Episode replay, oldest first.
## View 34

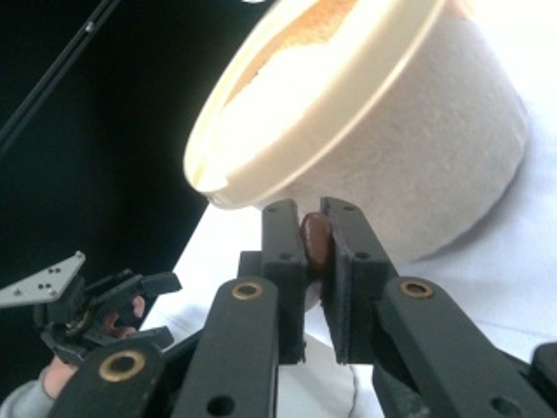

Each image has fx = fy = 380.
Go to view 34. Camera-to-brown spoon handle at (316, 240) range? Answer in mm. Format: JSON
{"result_mm": 96}
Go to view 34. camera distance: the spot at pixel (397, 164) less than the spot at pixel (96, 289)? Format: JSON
{"result": true}
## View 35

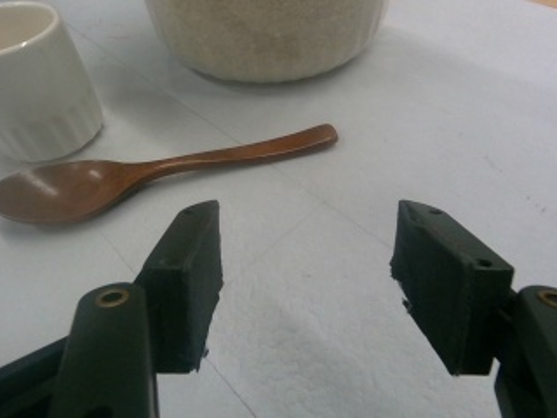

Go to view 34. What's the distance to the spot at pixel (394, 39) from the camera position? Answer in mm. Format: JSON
{"result_mm": 147}
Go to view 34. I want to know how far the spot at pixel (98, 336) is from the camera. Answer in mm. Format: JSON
{"result_mm": 364}
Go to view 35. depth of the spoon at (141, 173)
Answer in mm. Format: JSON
{"result_mm": 201}
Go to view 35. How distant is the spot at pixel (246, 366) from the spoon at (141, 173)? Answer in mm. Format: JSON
{"result_mm": 114}
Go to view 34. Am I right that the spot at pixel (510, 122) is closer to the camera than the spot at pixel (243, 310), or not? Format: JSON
{"result": false}
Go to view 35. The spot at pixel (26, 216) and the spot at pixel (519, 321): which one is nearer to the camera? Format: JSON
{"result": "spot at pixel (519, 321)"}
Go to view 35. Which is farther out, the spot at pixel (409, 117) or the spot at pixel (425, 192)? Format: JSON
{"result": "spot at pixel (409, 117)"}
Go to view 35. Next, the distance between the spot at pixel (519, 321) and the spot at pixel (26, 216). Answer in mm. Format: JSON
{"result_mm": 207}
